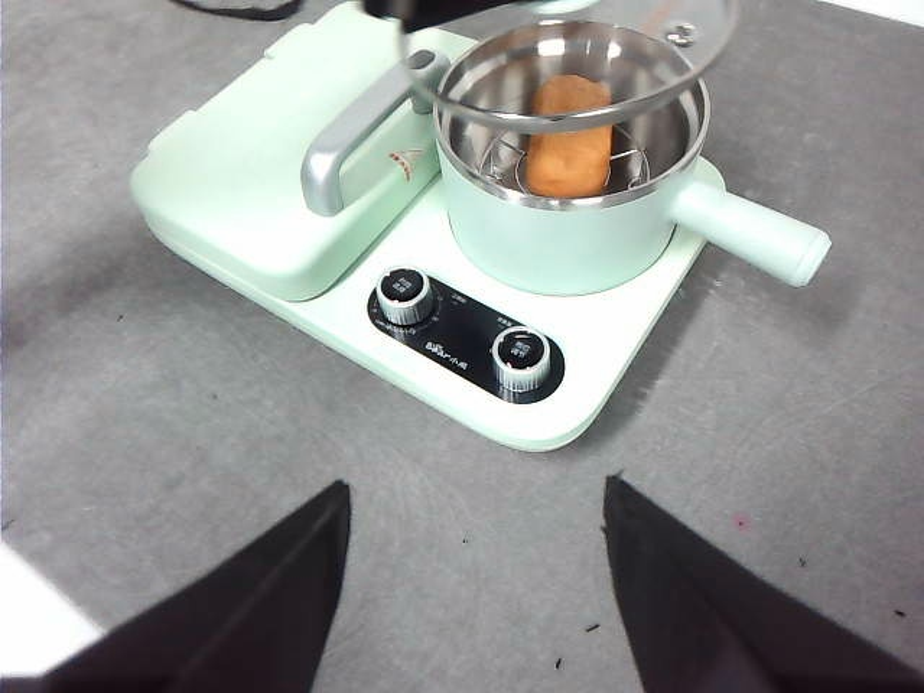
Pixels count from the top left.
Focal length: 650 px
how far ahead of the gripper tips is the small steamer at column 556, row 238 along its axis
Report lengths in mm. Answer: about 255 mm
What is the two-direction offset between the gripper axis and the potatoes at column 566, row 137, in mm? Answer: 52 mm right, then 48 mm up
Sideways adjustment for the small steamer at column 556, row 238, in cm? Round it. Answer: 5 cm right
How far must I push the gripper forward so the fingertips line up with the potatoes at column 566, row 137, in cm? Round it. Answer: about 28 cm
